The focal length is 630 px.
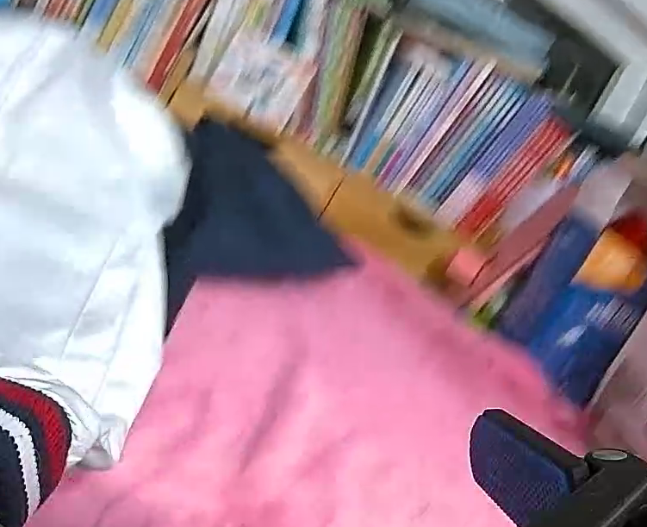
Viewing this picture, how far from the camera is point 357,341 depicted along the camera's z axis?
53.8 centimetres

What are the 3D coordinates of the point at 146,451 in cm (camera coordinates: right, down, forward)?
(-7.7, 8.4, 27.0)

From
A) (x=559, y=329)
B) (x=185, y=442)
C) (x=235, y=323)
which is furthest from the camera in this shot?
(x=559, y=329)

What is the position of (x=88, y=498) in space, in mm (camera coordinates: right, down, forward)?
(-91, 92, 229)

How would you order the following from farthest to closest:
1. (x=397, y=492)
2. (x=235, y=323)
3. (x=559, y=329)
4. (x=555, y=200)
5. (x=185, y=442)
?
(x=555, y=200)
(x=559, y=329)
(x=235, y=323)
(x=397, y=492)
(x=185, y=442)

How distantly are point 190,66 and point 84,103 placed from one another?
0.357 meters

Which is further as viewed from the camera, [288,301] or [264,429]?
[288,301]

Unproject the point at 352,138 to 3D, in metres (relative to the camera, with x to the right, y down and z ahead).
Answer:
(0.040, -0.167, 0.855)

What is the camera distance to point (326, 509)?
0.305 meters

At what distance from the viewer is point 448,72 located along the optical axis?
82.1 cm

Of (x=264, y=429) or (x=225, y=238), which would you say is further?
(x=225, y=238)

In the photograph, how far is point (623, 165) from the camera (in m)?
0.666

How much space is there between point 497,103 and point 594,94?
31.7cm

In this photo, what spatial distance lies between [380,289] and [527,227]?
23.4 cm

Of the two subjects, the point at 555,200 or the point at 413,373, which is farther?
the point at 555,200

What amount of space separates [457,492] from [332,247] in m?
0.270

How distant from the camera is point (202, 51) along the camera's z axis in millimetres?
768

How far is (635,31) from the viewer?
0.998 m

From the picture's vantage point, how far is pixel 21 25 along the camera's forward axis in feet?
1.464

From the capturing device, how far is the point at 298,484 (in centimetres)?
31.0

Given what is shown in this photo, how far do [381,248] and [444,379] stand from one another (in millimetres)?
309

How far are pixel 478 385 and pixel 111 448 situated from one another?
425 mm

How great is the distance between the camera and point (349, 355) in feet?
1.645
